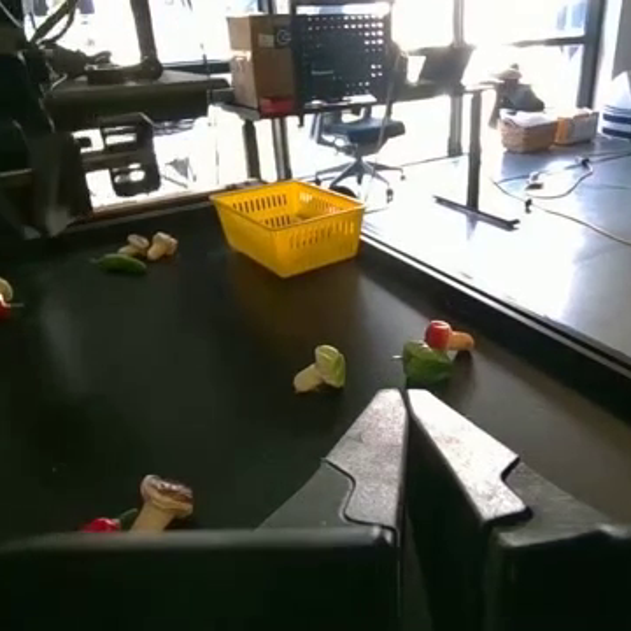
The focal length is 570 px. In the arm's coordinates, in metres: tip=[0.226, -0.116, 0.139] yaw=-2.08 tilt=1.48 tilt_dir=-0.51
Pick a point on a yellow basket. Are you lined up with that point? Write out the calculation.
Yellow basket: pixel (290, 228)
Going straight down, the gripper lands: below the picture
Gap right in the picture ≈ -0.078 m
Gap up in the picture ≈ 0.427 m
Picture right, in the arm's axes = (cos(yaw), sin(yaw)) = (cos(-2.08), sin(-2.08)) = (-0.487, -0.873)
Picture up, in the arm's axes = (-sin(yaw), cos(yaw)) = (0.873, -0.487)
Move = gap right × picture right + gap up × picture up = -0.078 × (-0.487, -0.873) + 0.427 × (0.873, -0.487) = (0.411, -0.140) m
Goal = tip + move = (0.226, -0.116) + (0.411, -0.140) = (0.637, -0.256) m
Length of the move = √(0.411² + (-0.140)²) = 0.434 m
Lined up (within 0.02 m)? 0.434 ≥ 0.02, so no
